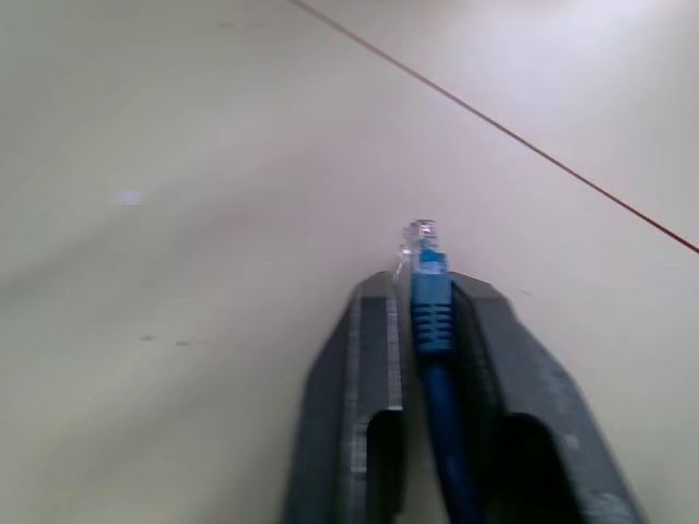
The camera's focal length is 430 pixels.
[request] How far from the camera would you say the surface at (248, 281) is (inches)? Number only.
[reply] 4.1
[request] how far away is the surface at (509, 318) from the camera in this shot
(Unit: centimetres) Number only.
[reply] 7.2
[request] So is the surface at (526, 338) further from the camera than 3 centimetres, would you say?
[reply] yes
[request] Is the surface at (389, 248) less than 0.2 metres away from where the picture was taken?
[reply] yes
